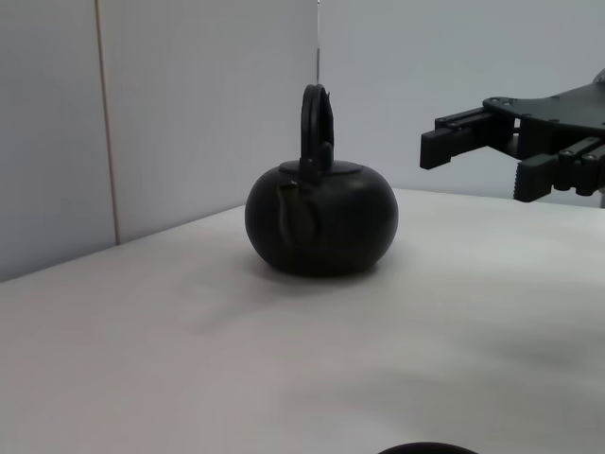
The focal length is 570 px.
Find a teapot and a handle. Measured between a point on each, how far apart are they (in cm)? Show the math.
Teapot: pixel (322, 215), depth ≈ 45.2 cm
Handle: pixel (316, 118), depth ≈ 46.9 cm
Offset in the image plane ≈ 7.9 cm
Depth offset = 46.9 − 45.2 = 1.7 cm
Distance = √(offset in the image plane² + depth offset²) = √(7.9² + 1.7²) = 8.1 cm
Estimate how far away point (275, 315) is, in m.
0.415
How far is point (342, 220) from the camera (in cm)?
45.9
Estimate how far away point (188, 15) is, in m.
0.629
